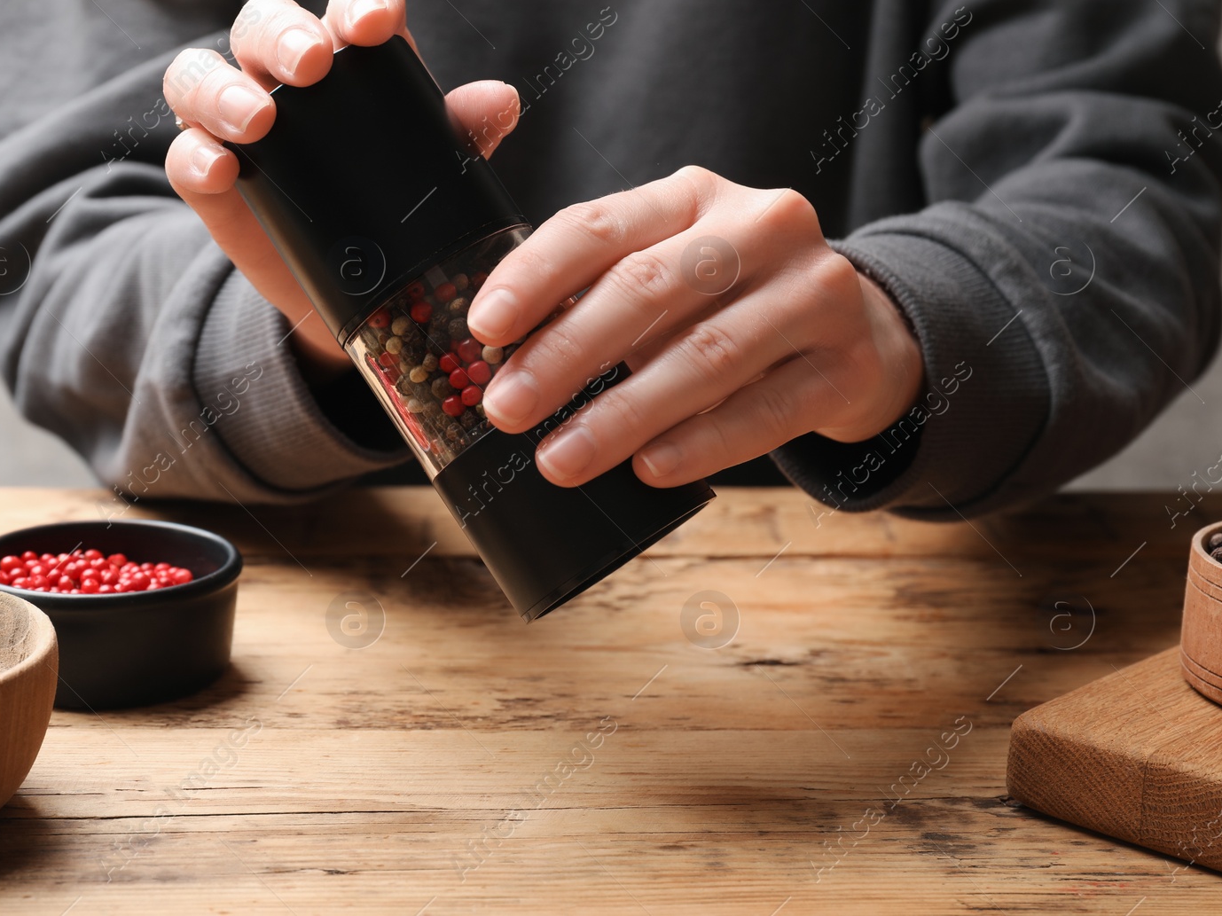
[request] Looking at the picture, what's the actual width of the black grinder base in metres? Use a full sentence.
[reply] For the black grinder base, the width is 0.053 m.
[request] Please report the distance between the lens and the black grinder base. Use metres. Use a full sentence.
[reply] The image puts the black grinder base at a depth of 0.484 m.
